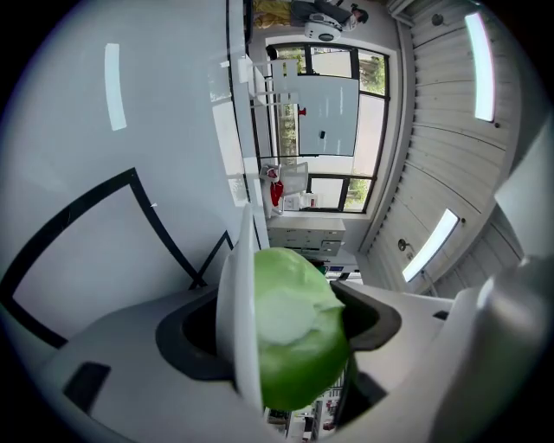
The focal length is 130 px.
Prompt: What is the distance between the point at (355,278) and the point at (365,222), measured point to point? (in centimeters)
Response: It's about 275.7cm.

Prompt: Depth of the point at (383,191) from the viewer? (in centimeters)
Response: Somewhere near 230.6cm.

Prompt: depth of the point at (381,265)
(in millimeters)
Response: Somewhere near 2545mm.

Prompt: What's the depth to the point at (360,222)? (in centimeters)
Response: Roughly 288.0cm from the viewpoint.

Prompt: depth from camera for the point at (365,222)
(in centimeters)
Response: Roughly 285.6cm.

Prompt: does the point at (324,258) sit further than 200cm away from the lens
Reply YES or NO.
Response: YES

